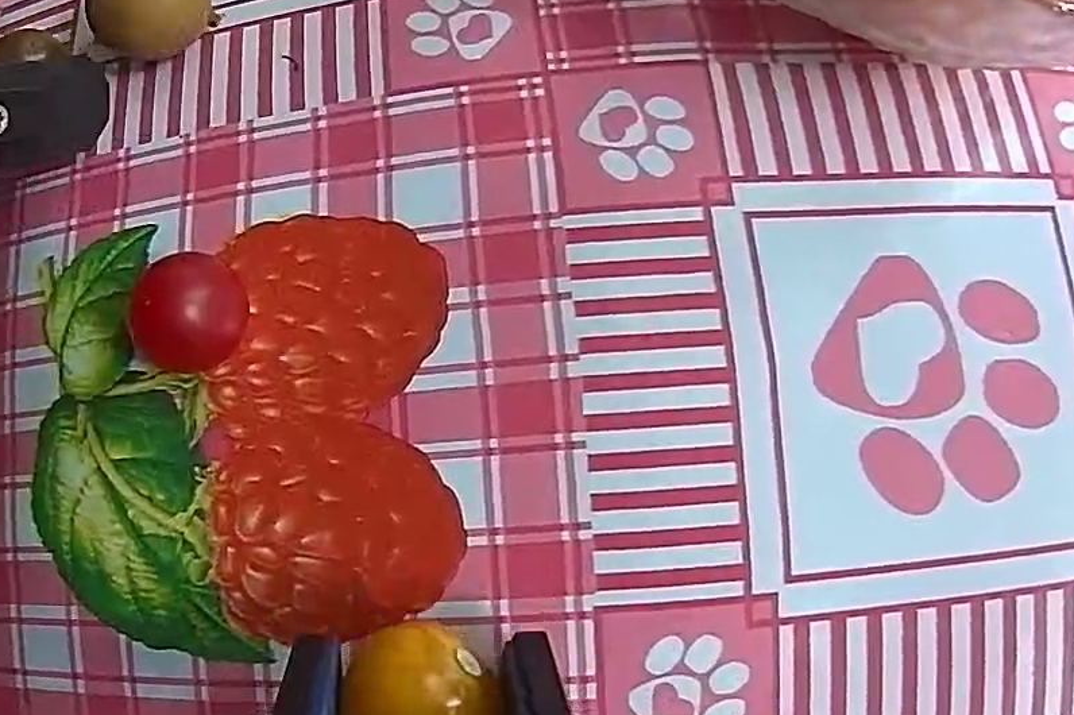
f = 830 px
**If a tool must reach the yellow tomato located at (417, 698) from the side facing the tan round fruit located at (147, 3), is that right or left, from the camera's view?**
left

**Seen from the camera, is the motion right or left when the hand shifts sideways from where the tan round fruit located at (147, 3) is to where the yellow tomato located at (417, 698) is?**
right

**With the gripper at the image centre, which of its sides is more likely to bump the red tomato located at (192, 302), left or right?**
left

